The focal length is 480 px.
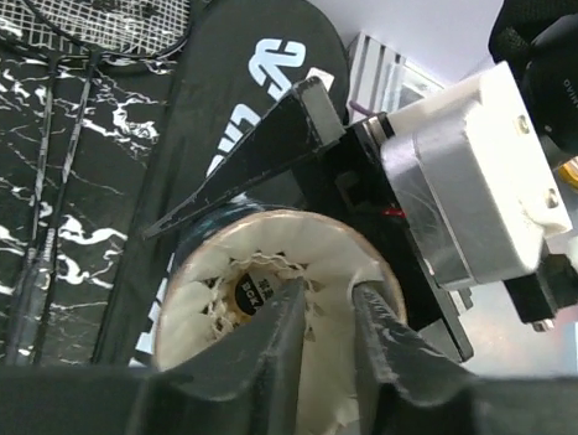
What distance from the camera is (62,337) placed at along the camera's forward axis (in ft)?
1.463

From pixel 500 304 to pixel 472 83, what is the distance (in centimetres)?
63.4

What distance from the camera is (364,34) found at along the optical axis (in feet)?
2.569

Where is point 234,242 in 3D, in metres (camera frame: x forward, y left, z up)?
(0.124, 0.014, -0.006)

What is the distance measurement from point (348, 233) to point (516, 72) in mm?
112

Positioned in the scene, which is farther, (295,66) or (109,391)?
(295,66)

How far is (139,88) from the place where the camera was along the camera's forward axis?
1.894 feet

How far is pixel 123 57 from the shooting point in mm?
572

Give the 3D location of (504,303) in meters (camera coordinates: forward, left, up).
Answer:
(0.677, -0.315, -0.125)

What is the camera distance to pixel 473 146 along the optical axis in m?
0.101

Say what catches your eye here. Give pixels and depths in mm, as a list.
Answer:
- bag [245,74]: 644 mm
- white shuttlecock [250,290]: 129 mm

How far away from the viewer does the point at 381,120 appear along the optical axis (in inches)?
6.39

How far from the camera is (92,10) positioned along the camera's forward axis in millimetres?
580

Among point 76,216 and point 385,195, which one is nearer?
point 385,195

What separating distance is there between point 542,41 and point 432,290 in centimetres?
10.1

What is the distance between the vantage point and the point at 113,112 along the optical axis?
553mm

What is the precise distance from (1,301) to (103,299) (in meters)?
0.081
